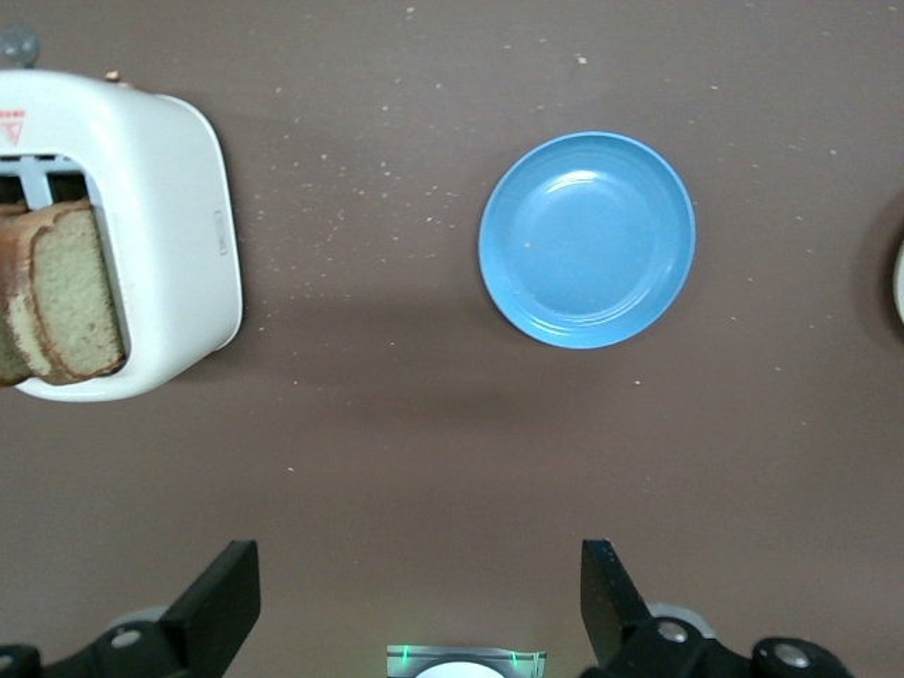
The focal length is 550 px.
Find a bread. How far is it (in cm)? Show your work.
Location: (58, 310)
Edges: (36, 211), (73, 382)
Size in pixels = sqrt((73 - 36)^2 + (382 - 211)^2) = 175 px
Real size ≈ 10.3 cm
Distance from the camera = focal length * real size / size in pixels = 550 * 10.3 / 175 = 32.4 cm
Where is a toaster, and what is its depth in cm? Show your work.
Location: (130, 149)
Edges: (107, 82), (134, 394)
Size in pixels = sqrt((134 - 107)^2 + (394 - 82)^2) = 313 px
Real size ≈ 21.3 cm
Distance from the camera = focal length * real size / size in pixels = 550 * 21.3 / 313 = 37.4 cm
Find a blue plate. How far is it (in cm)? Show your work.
Location: (588, 222)
Edges: (479, 240), (694, 240)
Size in pixels = 694 - 479 = 215 px
Real size ≈ 19.7 cm
Distance from the camera = focal length * real size / size in pixels = 550 * 19.7 / 215 = 50.4 cm
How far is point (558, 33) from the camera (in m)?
0.471
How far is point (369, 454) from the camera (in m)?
0.585
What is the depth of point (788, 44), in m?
0.475
